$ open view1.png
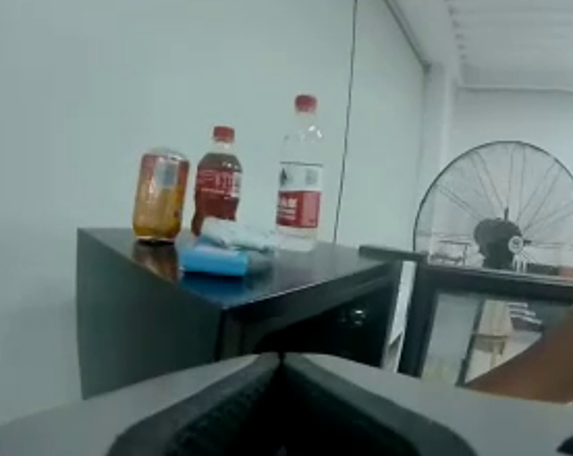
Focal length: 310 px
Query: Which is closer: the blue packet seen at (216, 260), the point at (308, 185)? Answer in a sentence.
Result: Of the blue packet seen at (216, 260) and the point at (308, 185), the camera is closer to the blue packet seen at (216, 260).
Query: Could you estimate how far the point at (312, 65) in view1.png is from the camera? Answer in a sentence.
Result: The distance from the camera to the point at (312, 65) in view1.png is 121.6 centimetres.
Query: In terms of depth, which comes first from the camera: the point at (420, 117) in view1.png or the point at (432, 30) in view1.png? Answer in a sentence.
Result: Out of the point at (420, 117) in view1.png and the point at (432, 30) in view1.png, closest to the camera is the point at (432, 30) in view1.png.
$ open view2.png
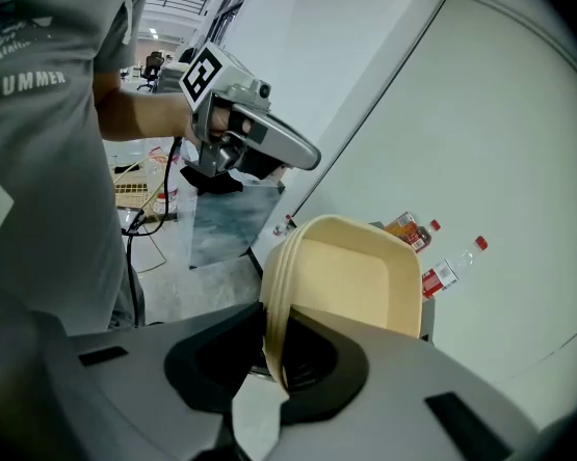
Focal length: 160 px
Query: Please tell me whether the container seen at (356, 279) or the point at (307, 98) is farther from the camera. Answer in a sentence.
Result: Of the container seen at (356, 279) and the point at (307, 98), the one farther from the camera is the point at (307, 98).
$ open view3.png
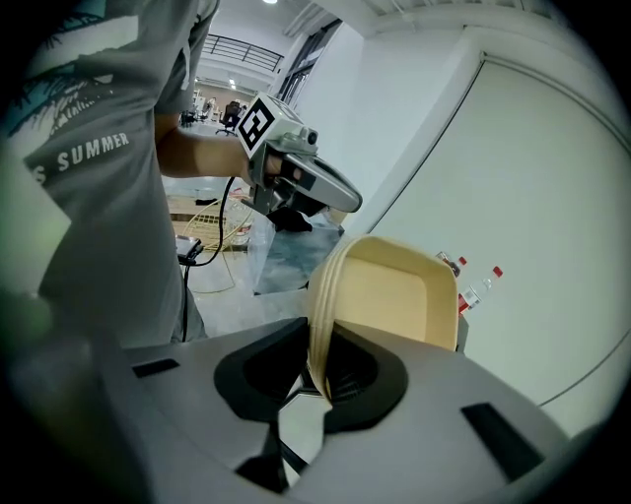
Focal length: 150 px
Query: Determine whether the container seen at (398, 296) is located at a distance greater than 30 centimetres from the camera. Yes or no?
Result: no
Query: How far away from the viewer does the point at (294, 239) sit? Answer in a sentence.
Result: The camera sees the point at (294, 239) at a depth of 93.4 centimetres.
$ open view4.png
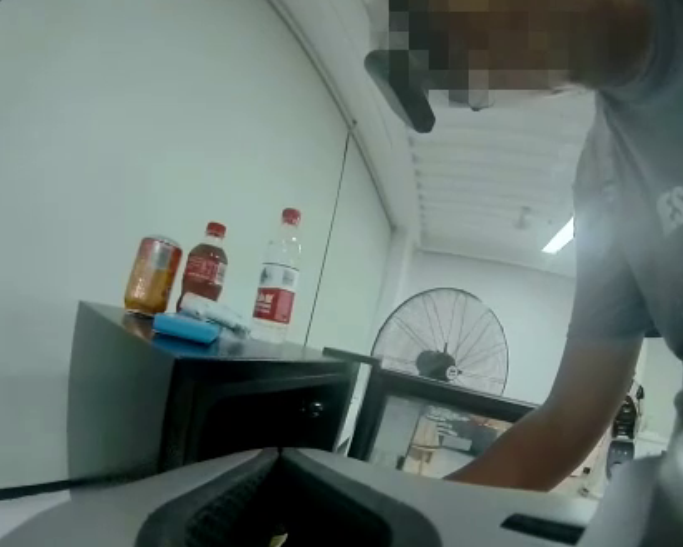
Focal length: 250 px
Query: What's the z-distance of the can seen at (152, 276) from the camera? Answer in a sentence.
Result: The can seen at (152, 276) has a depth from the camera of 28.6 centimetres.
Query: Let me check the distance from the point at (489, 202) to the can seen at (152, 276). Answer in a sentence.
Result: A string stretched from the point at (489, 202) to the can seen at (152, 276) would measure 340.7 centimetres.
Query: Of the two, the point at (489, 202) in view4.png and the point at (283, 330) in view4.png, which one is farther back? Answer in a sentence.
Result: Between the point at (489, 202) in view4.png and the point at (283, 330) in view4.png, the object deeper in the scene is the point at (489, 202) in view4.png.
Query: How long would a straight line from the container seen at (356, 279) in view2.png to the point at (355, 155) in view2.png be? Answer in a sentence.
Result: The distance from the container seen at (356, 279) in view2.png to the point at (355, 155) in view2.png is 93.6 centimetres.
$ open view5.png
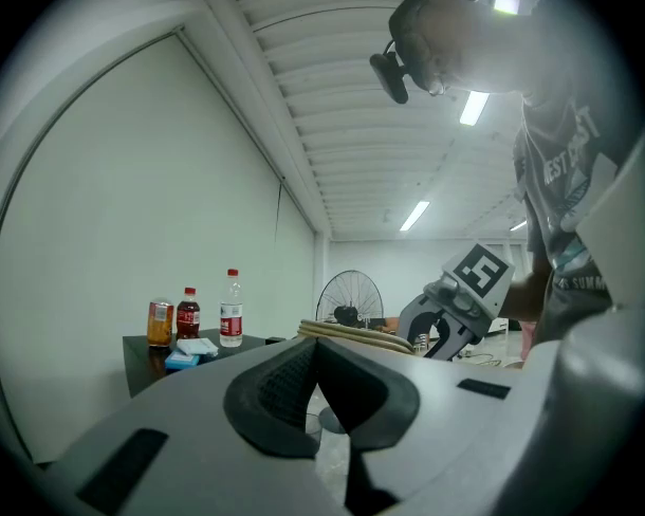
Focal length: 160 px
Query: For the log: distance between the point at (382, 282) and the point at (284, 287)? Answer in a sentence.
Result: As the crow flies, the point at (382, 282) to the point at (284, 287) is 281.1 centimetres.
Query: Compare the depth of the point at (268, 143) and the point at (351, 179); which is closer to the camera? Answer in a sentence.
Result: Between the point at (268, 143) and the point at (351, 179), the lens is nearest to the point at (268, 143).
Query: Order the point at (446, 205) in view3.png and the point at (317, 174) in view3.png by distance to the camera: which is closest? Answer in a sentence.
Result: Comparing the point at (446, 205) in view3.png and the point at (317, 174) in view3.png, the smaller distance from the camera belongs to the point at (317, 174) in view3.png.
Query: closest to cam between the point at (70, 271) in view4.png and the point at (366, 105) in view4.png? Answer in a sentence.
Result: The nearer to the camera, of the point at (70, 271) in view4.png and the point at (366, 105) in view4.png, is the point at (70, 271) in view4.png.
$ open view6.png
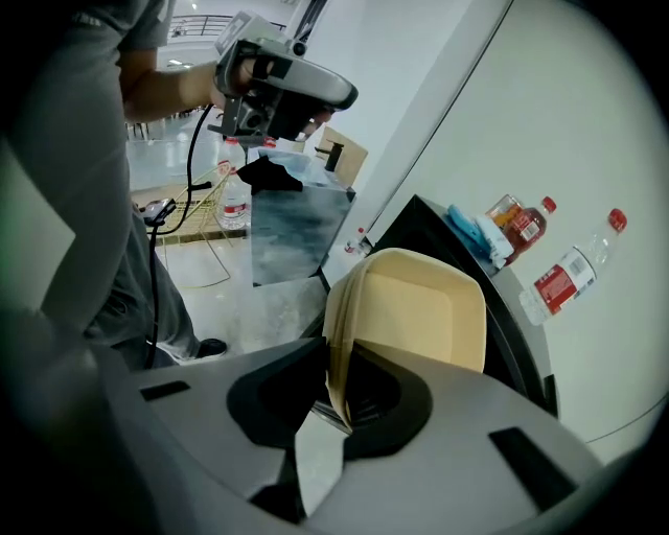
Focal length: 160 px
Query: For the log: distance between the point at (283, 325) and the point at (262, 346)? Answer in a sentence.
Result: The point at (283, 325) and the point at (262, 346) are 20.1 centimetres apart.
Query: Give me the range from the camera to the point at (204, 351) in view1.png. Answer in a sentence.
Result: The point at (204, 351) in view1.png has a depth from the camera of 21.8 centimetres.
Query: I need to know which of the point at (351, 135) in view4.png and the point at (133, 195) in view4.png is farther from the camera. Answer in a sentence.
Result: Checking the point at (351, 135) in view4.png against the point at (133, 195) in view4.png, the farther from the camera turns out to be the point at (351, 135) in view4.png.
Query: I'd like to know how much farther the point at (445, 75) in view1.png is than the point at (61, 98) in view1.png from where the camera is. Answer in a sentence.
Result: From the viewpoint, the point at (445, 75) in view1.png is farther than the point at (61, 98) in view1.png by approximately 221.8 centimetres.
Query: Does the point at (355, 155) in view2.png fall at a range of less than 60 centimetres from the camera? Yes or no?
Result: no
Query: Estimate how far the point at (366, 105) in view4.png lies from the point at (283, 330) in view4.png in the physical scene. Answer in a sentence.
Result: The real-world distance between the point at (283, 330) in view4.png and the point at (366, 105) in view4.png is approximately 188.5 centimetres.
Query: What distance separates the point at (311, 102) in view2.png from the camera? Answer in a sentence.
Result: The distance between the camera and the point at (311, 102) in view2.png comes out to 75.8 centimetres.
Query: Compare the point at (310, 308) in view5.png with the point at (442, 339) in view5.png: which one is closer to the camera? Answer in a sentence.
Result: Between the point at (442, 339) in view5.png and the point at (310, 308) in view5.png, the nearer to the camera turns out to be the point at (442, 339) in view5.png.
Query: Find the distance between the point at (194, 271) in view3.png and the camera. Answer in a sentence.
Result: The distance between the lens and the point at (194, 271) in view3.png is 113.2 centimetres.
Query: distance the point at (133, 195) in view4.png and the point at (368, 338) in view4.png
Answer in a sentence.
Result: The distance of the point at (133, 195) in view4.png from the point at (368, 338) in view4.png is about 274.7 centimetres.
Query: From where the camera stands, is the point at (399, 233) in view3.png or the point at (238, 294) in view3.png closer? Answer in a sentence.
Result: Comparing the point at (399, 233) in view3.png and the point at (238, 294) in view3.png, the smaller distance from the camera belongs to the point at (399, 233) in view3.png.
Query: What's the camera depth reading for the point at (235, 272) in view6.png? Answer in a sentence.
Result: Seen from the camera, the point at (235, 272) in view6.png lies at a depth of 113.3 centimetres.
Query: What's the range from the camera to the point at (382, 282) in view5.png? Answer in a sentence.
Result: The point at (382, 282) in view5.png has a depth from the camera of 386.5 centimetres.
